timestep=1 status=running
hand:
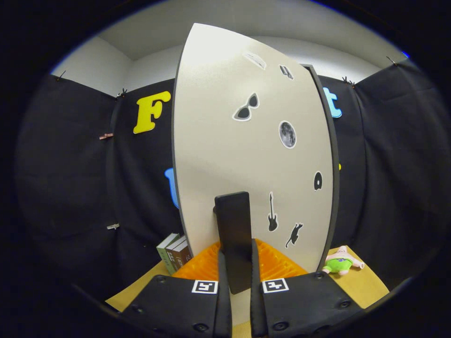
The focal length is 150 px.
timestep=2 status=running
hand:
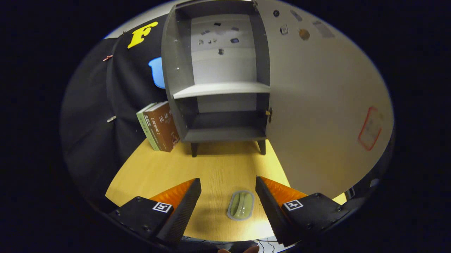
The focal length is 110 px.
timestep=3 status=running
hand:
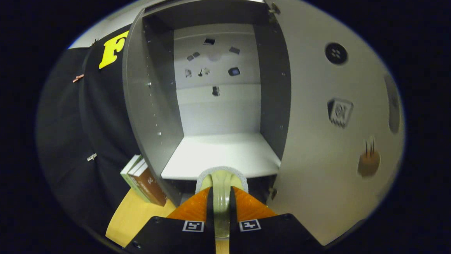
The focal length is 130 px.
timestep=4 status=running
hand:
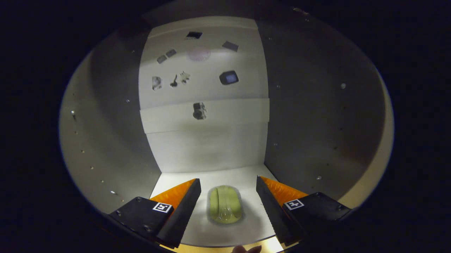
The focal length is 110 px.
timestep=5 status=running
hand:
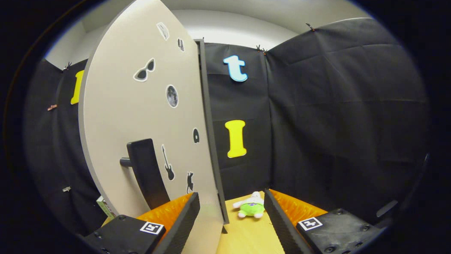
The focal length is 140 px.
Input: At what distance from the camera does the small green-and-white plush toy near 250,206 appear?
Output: 659 millimetres
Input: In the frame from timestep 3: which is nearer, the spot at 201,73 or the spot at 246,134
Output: The spot at 201,73
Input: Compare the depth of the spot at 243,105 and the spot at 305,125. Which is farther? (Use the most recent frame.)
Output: The spot at 243,105
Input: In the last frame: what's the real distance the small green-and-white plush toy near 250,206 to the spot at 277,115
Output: 804 millimetres
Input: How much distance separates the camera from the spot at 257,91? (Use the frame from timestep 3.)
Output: 500 millimetres
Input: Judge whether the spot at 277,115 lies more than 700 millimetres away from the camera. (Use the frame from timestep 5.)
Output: Yes
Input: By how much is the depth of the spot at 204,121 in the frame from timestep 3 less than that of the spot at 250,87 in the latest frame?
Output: 503 millimetres
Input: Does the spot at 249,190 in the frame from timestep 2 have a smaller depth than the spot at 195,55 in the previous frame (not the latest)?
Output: No
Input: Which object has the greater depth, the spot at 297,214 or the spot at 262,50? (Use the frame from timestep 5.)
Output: The spot at 262,50
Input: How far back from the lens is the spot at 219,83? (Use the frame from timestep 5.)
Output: 982 millimetres
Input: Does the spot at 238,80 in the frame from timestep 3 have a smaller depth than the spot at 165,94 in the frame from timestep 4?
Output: No
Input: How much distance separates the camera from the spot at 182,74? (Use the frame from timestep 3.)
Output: 462 millimetres
